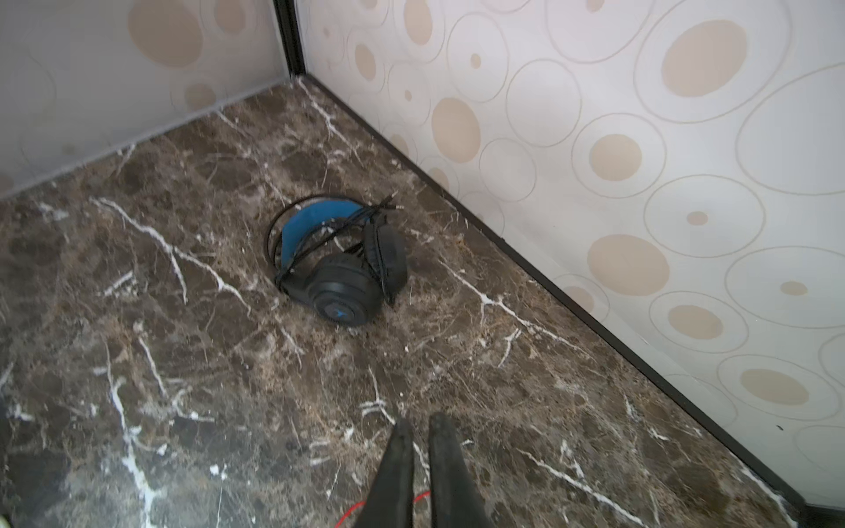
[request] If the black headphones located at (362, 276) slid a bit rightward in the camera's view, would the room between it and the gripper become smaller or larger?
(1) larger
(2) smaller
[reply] 2
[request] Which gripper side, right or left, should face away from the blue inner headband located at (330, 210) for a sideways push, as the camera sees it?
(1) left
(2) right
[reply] 2
